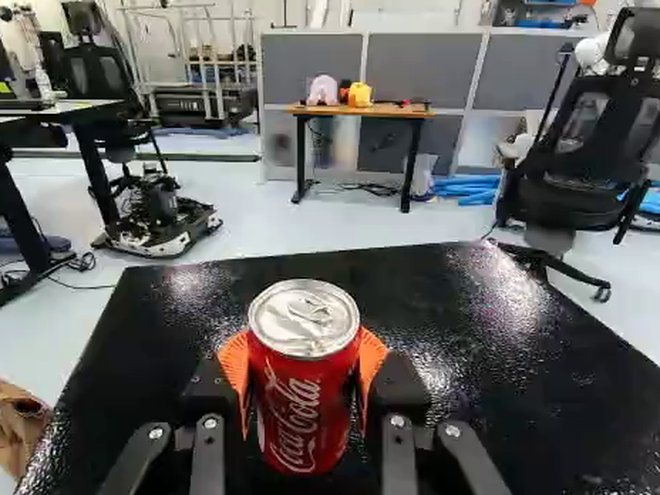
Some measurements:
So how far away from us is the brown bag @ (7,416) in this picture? Looks like 83.8 centimeters.
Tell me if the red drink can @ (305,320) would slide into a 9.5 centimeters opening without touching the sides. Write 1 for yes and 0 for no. 1
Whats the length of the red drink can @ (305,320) It comes to about 10.9 centimeters.
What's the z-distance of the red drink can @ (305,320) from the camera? The depth is 16.0 centimeters.
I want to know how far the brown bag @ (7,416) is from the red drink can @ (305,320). ~104.9 centimeters
